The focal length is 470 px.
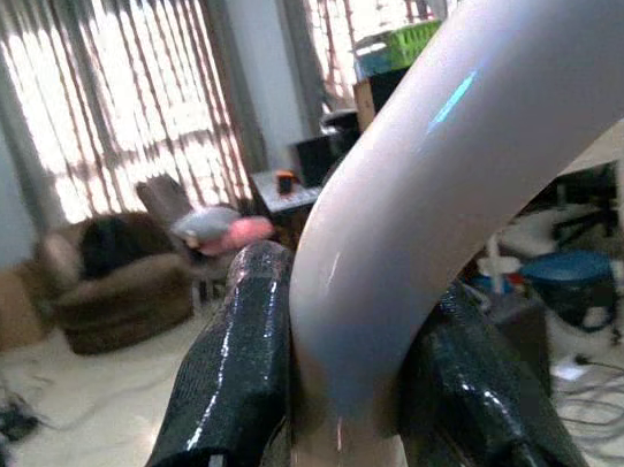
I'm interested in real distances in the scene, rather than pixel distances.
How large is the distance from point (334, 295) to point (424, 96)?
0.029m

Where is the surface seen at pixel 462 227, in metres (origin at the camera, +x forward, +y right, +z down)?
(0.062, 0.020, -0.001)

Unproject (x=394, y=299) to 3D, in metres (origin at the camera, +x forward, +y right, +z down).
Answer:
(0.063, 0.011, 0.009)

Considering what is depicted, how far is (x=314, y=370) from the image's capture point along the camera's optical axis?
6.9 centimetres

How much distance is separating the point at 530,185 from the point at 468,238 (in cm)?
1.1

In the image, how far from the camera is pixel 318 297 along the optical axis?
6.6cm

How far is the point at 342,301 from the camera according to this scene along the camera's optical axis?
0.210ft

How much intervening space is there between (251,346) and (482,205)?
0.035 meters

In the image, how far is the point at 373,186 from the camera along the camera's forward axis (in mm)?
62

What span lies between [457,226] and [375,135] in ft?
0.055

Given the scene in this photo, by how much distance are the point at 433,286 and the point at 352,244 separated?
13mm

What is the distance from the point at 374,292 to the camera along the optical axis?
0.063 metres

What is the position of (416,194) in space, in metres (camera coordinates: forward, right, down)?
(0.060, 0.013, -0.005)

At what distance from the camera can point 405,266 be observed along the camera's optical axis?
62mm

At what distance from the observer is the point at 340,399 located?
7.0 cm

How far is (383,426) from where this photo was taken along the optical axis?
74 millimetres

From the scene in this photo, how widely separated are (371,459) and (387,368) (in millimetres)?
20

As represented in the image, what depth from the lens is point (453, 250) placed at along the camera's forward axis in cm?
6.3
